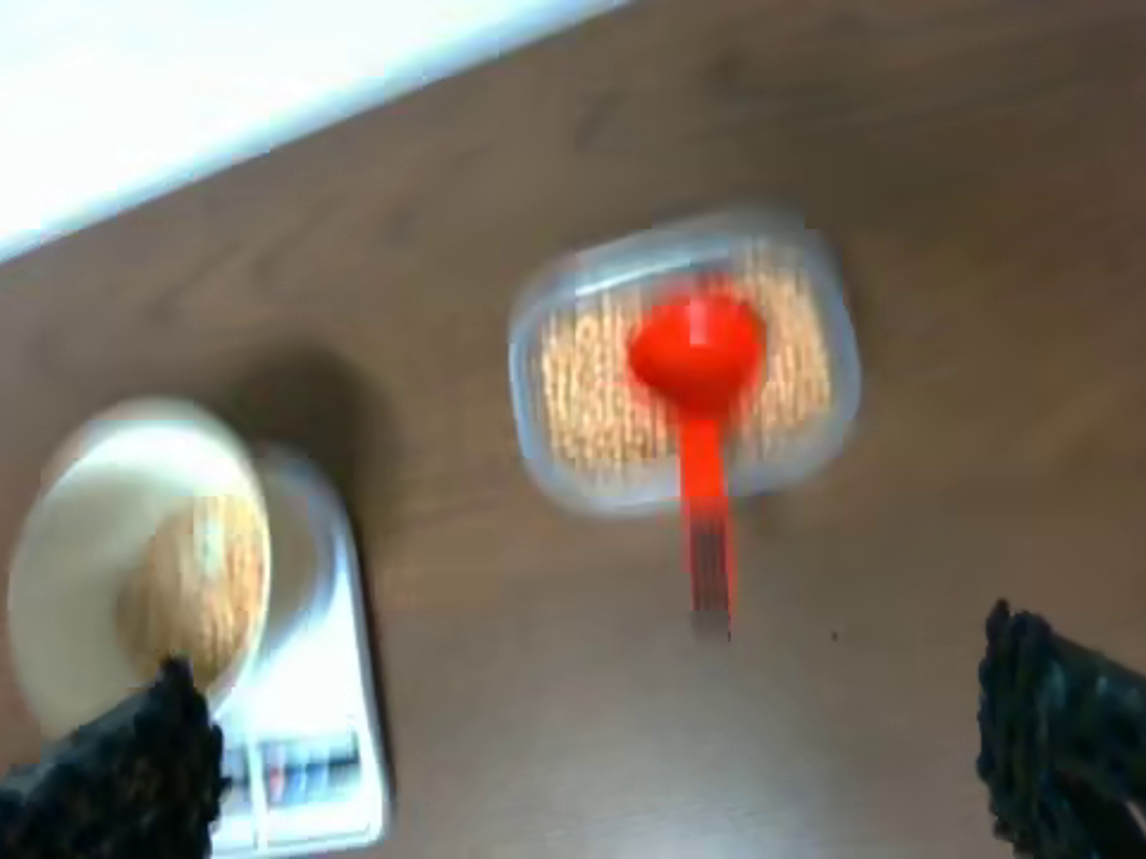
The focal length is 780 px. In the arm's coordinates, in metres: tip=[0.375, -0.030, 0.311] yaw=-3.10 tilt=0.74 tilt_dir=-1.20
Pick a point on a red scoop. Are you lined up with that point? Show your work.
Red scoop: at (698, 394)
Going straight down, the gripper lands at: (748, 651)
Offset right in the picture ≈ -0.013 m
Offset up in the picture ≈ 0.120 m
Picture right, in the arm's axes = (cos(yaw), sin(yaw)) = (cos(-3.10), sin(-3.10)) = (-0.999, -0.042)
Picture up, in the arm's axes = (-sin(yaw), cos(yaw)) = (0.042, -0.999)
Move = offset right · picture right + offset up · picture up = -0.013 · (-0.999, -0.042) + 0.120 · (0.042, -0.999) = (0.018, -0.119) m
Goal = tip + move = (0.375, -0.030) + (0.018, -0.119) = (0.393, -0.149) m
Distance to move = √(0.018² + (-0.119)²) = 0.120 m
Lined up (within 0.02 m)? 0.120 ≥ 0.02, so no
